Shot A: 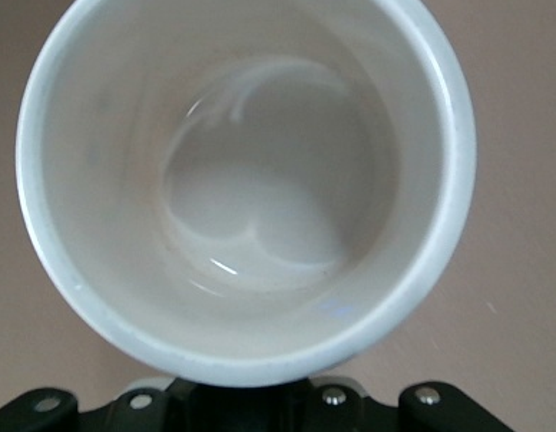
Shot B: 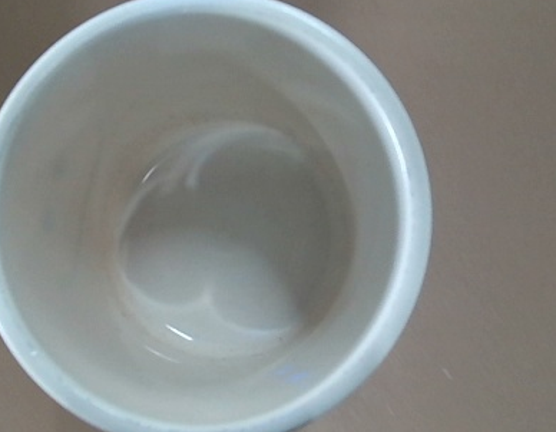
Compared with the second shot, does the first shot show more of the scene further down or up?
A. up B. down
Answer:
B
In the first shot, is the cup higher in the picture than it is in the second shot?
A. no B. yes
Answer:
B
